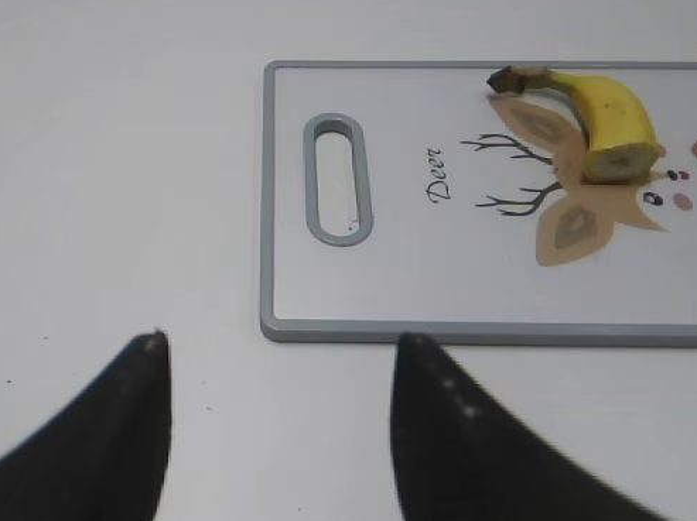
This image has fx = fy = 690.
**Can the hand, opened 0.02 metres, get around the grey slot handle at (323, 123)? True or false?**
false

